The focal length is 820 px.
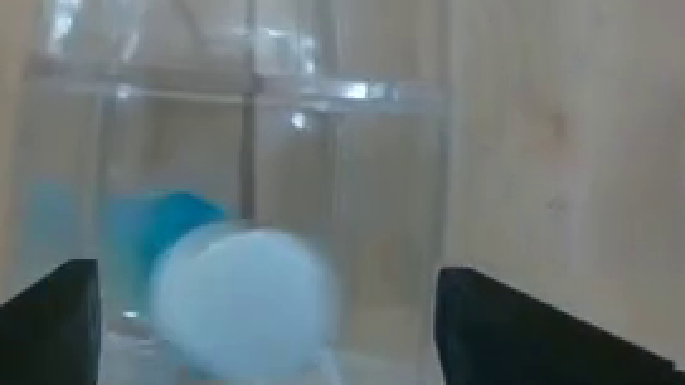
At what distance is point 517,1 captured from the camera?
224 millimetres

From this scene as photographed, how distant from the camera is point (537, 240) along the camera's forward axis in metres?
0.227

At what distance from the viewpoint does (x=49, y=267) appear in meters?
0.206

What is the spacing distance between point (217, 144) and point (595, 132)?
99mm

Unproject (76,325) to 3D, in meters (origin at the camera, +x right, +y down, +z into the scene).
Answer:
(-0.029, 0.015, 0.087)

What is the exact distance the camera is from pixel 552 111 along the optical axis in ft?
0.743

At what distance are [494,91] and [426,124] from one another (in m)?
0.020

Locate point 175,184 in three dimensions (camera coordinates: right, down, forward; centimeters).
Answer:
(-4.4, -0.2, 20.9)

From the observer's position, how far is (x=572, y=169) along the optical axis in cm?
22.8

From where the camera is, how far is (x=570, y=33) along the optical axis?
0.226m

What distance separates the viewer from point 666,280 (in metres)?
0.233

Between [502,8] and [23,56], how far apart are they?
0.127 metres

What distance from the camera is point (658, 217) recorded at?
232mm

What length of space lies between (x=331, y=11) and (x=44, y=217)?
3.65 inches

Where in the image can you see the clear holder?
(250, 127)
